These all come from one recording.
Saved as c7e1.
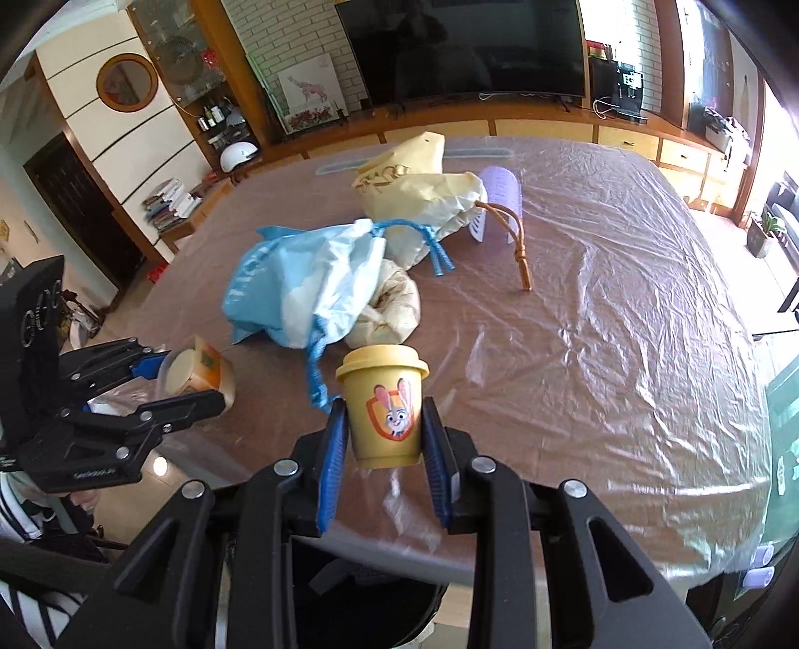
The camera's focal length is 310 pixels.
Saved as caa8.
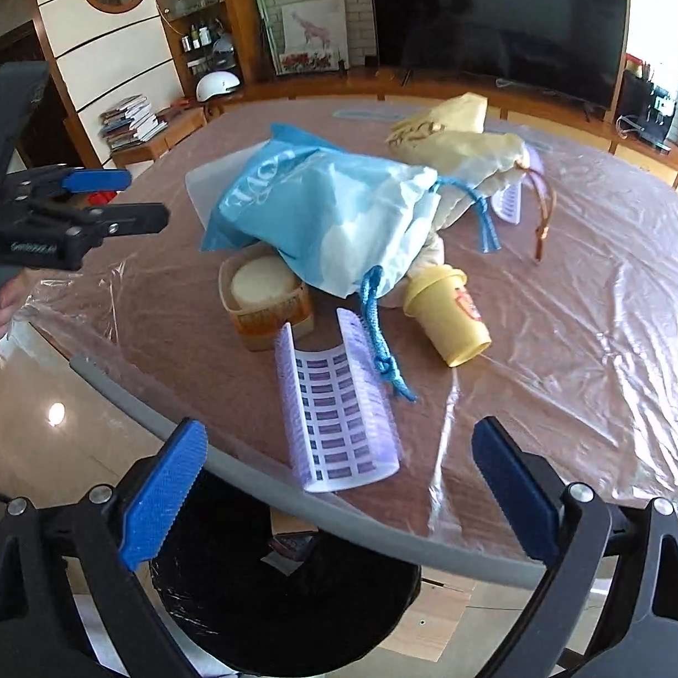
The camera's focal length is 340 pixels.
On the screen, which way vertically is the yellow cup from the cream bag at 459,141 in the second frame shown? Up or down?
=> Down
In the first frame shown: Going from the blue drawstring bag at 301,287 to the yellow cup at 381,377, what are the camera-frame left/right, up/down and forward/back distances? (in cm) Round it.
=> Right by 4 cm / down by 4 cm / back by 5 cm
